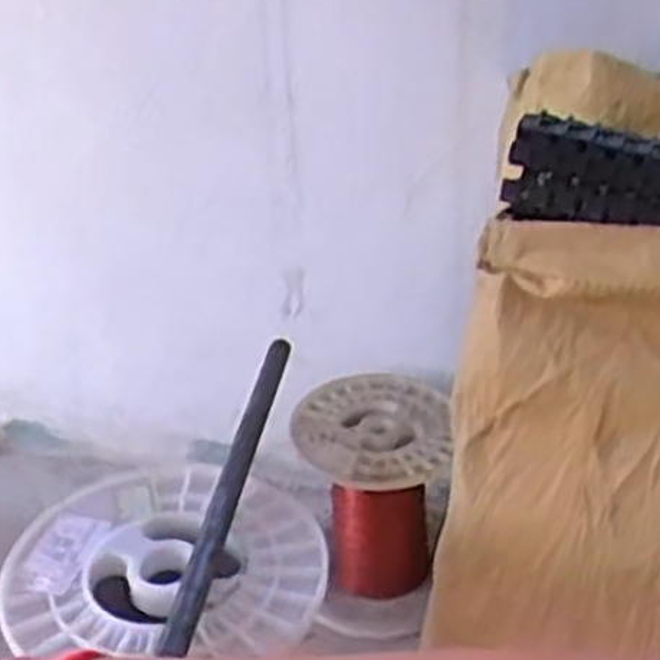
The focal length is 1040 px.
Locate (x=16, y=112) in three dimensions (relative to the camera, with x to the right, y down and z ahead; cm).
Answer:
(-35.6, -24.6, 121.2)

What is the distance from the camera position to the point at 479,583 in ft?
2.308

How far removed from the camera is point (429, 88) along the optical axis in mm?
1091

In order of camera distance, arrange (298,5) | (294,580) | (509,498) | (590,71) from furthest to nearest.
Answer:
(298,5) > (590,71) > (509,498) > (294,580)

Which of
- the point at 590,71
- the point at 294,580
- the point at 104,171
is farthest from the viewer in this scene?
the point at 104,171

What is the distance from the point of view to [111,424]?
4.606 feet

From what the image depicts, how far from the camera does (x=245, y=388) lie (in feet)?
4.362

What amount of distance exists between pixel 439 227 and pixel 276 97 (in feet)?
0.727

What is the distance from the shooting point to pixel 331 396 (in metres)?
1.166

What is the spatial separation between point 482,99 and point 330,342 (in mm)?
346

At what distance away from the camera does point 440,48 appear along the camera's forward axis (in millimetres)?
1087

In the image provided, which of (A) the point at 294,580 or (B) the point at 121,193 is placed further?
(B) the point at 121,193

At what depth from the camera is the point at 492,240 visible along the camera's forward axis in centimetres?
71.6

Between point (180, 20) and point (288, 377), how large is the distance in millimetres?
438

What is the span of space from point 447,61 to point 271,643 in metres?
0.684

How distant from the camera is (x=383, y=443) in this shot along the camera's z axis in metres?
1.097

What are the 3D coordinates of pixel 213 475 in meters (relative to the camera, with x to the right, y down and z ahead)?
(-0.081, 0.102, 0.729)

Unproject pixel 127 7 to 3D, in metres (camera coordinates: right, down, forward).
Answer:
(-0.211, -0.335, 1.111)

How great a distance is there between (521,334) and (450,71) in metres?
0.474

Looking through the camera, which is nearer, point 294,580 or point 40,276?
point 294,580

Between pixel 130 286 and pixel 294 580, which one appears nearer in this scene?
pixel 294 580

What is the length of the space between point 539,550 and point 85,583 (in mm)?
299

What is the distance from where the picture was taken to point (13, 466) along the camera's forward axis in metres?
1.418
